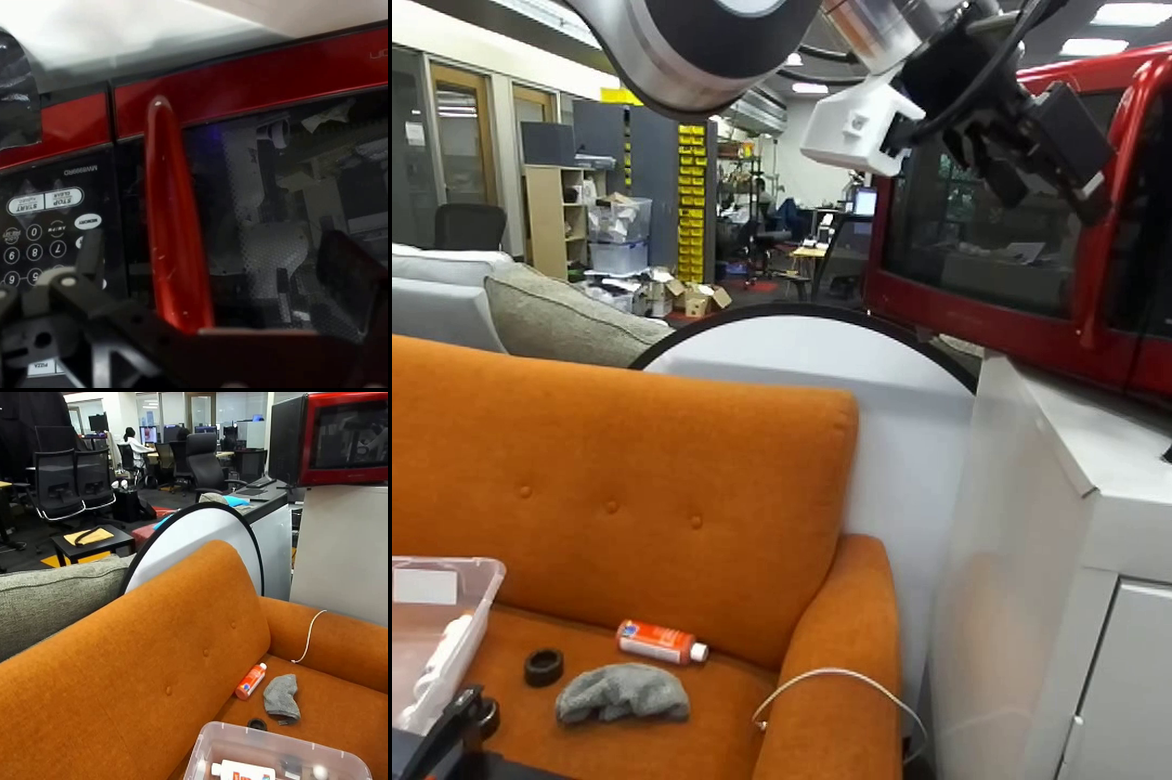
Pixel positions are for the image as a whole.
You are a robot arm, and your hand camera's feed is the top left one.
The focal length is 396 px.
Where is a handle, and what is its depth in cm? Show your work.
Pixel: (170, 215)
Edges: (147, 217), (197, 211)
Size in the image = sqrt((197 - 147)^2 + (217 - 211)^2) = 50 px
True size: about 2.7 cm
Depth = focal length * true size / size in the image = 396 * 2.7 / 50 = 21.4 cm
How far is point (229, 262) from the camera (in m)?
0.230
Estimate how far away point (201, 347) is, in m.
0.080
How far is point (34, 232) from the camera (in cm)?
25.6
